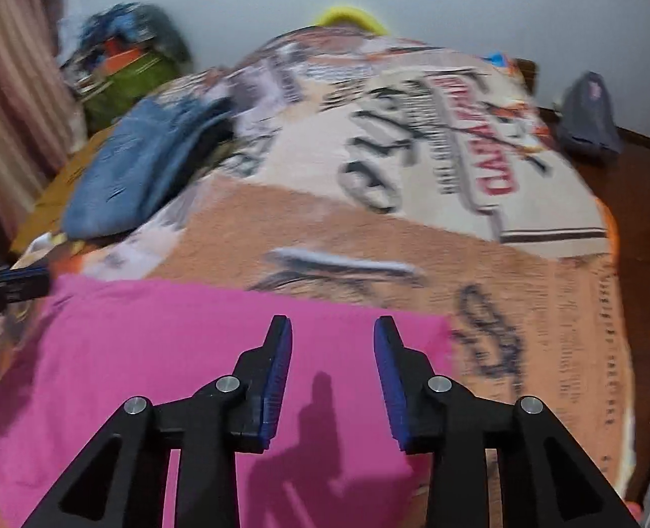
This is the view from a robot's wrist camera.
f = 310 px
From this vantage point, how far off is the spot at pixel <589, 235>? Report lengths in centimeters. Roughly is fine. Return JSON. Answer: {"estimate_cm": 23}
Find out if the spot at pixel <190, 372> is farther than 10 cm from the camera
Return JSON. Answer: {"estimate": true}
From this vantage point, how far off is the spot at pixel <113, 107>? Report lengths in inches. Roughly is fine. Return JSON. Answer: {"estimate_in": 47}
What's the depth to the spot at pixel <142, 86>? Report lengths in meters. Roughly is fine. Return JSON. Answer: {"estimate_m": 1.21}
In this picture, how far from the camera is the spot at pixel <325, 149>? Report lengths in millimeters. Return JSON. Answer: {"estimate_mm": 299}
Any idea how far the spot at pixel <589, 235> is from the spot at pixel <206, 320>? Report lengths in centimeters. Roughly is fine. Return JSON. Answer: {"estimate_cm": 35}
